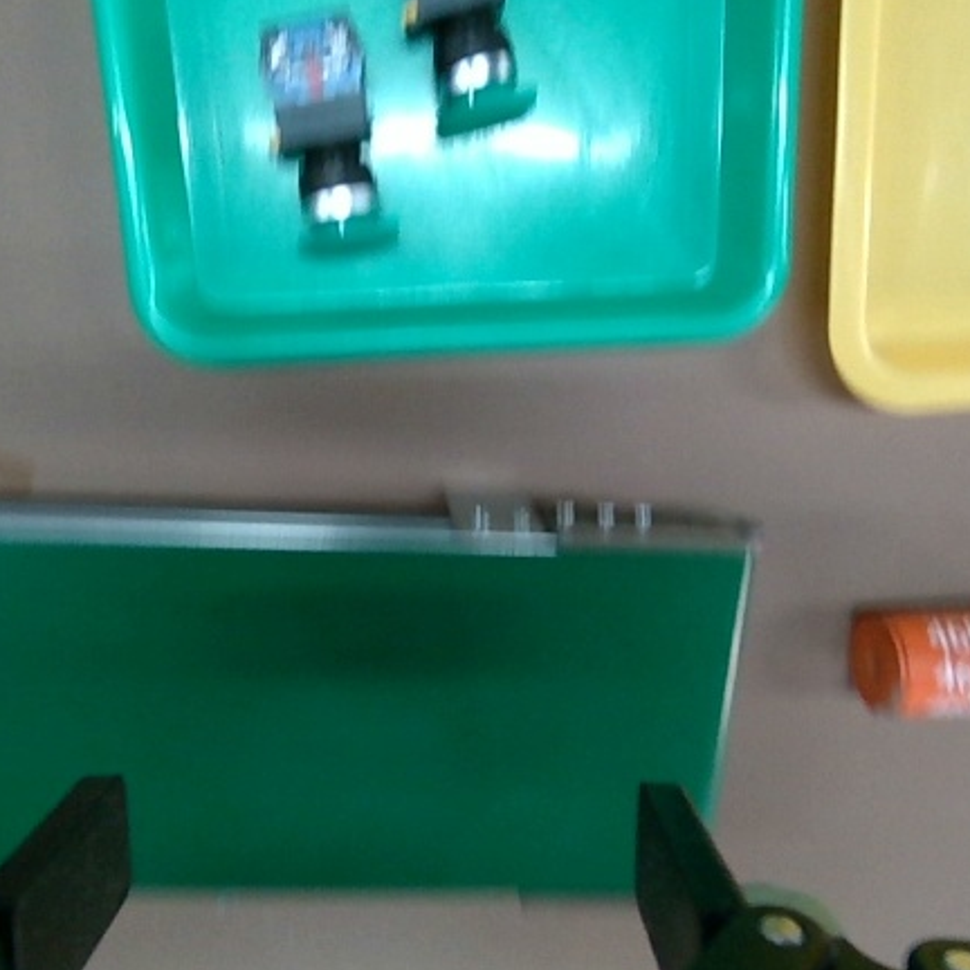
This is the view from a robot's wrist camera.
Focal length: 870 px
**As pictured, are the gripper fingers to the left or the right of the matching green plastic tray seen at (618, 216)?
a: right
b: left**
b

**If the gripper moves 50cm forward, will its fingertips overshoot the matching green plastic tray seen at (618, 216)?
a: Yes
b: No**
a

